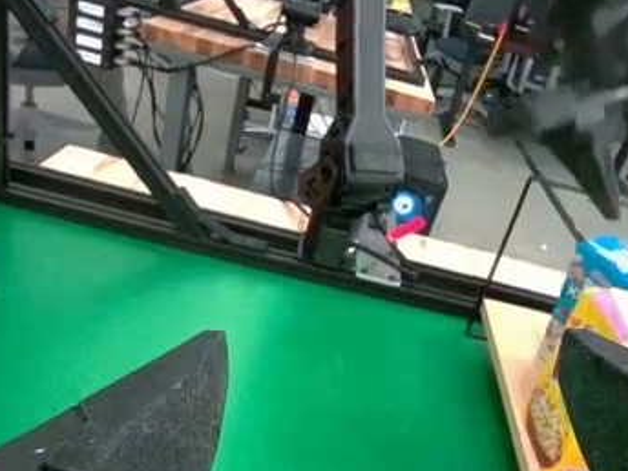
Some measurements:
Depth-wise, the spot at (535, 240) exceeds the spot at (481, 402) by 2.29 metres.
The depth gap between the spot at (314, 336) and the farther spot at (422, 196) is 1.53 metres.
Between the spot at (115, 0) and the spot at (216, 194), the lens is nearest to the spot at (216, 194).
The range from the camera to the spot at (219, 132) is 2.62 metres.
